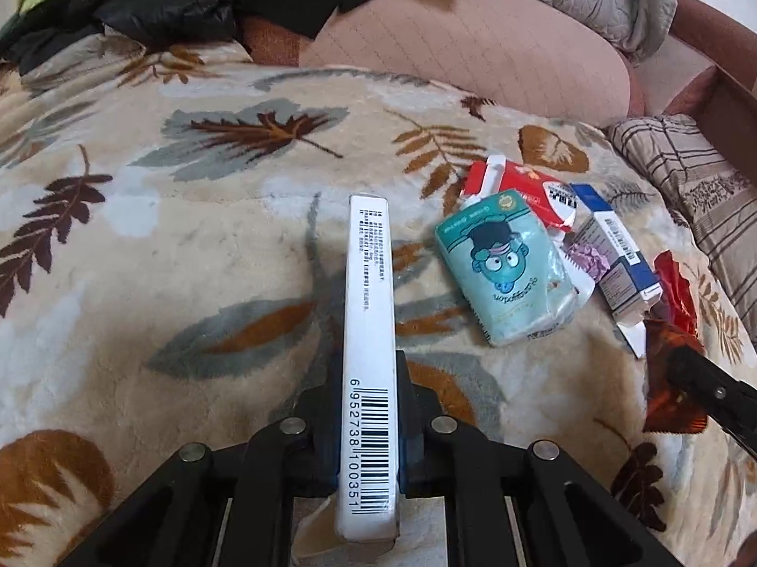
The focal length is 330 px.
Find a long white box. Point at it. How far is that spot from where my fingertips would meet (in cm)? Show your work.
Where the fingertips would meet: at (368, 362), depth ≈ 13.1 cm
Long white box: at (368, 343), depth ≈ 8.4 cm
Ahead = object depth - fingertip depth = 8.4 - 13.1 = -4.7 cm
Right of the fingertips ≈ 0.0 cm
Down from the fingertips ≈ -1.7 cm
Total distance = sqrt(ahead^2 + right^2 + down^2) = sqrt((-4.7)^2 + 0.0^2 + (-1.7)^2) = 5.0 cm
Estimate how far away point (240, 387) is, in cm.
11.4
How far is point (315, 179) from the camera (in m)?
0.19
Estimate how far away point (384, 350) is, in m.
0.08
